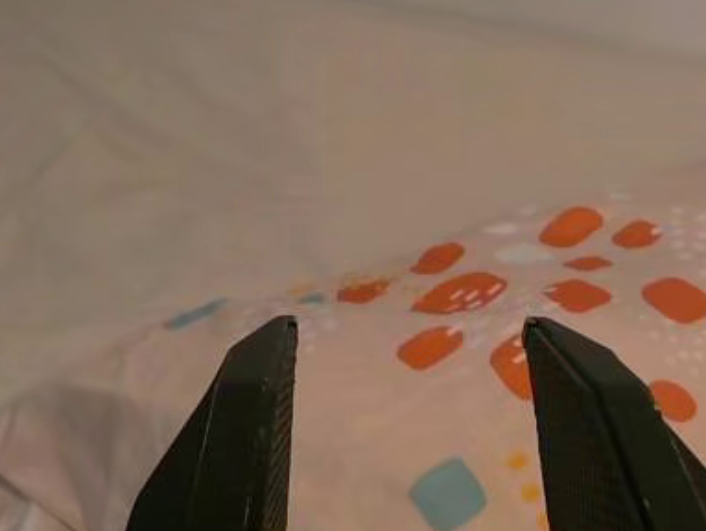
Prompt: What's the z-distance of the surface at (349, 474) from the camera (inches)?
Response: 11.1 inches.

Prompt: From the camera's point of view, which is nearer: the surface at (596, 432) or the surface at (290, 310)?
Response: The surface at (596, 432).

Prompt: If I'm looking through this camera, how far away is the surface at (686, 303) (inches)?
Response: 13.3 inches.

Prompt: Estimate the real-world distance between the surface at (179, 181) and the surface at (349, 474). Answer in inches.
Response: 15.6 inches.

